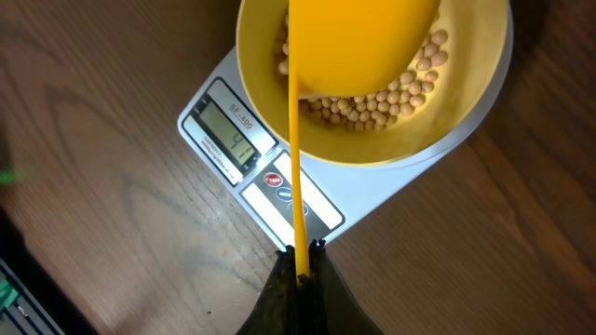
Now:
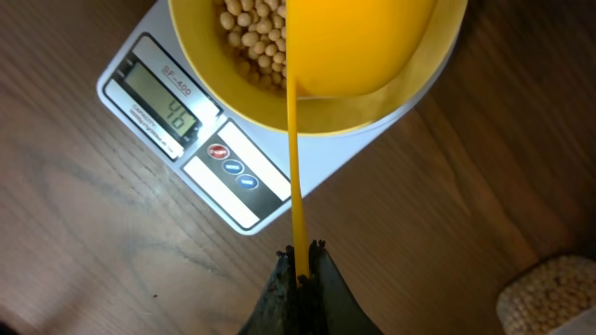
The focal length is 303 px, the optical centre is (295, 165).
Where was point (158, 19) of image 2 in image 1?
[229, 65]
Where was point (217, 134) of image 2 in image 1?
[273, 164]
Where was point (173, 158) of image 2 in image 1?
[234, 184]
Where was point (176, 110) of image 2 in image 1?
[239, 141]
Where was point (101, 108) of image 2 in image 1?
[179, 139]
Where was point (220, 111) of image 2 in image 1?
[276, 143]
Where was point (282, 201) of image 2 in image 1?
[330, 229]
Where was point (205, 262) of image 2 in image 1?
[255, 284]
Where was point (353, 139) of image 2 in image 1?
[402, 170]
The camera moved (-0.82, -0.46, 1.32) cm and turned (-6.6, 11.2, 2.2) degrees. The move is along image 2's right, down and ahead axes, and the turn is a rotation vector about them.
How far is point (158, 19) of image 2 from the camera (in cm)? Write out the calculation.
Same point in image 1: (229, 65)
Lens distortion: small
Corrected for the turn = (229, 65) rotated by (6.6, -11.2, -2.2) degrees = (153, 20)
Parallax in x = 153 - 158 = -5 px, too small to triangulate
Depth: about 18.0 cm
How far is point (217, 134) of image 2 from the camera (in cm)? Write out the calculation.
Same point in image 1: (273, 164)
Lens distortion: small
Corrected for the turn = (273, 164) rotated by (6.6, -11.2, -2.2) degrees = (211, 130)
Parallax in x = 211 - 217 = -6 px, too small to triangulate
Depth: about 20.1 cm
